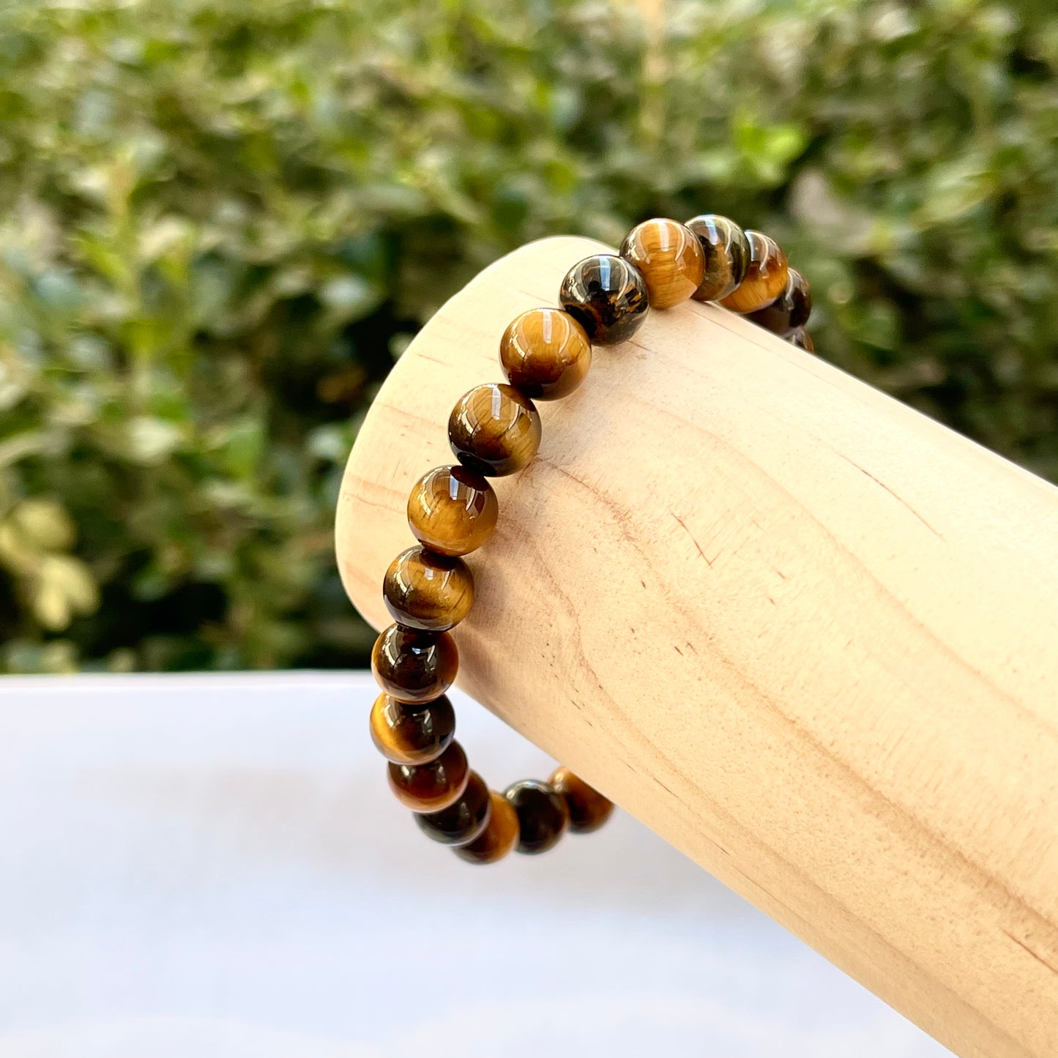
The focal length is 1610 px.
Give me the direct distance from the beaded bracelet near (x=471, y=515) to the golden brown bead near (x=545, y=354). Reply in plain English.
Best guess: 1.5 cm.

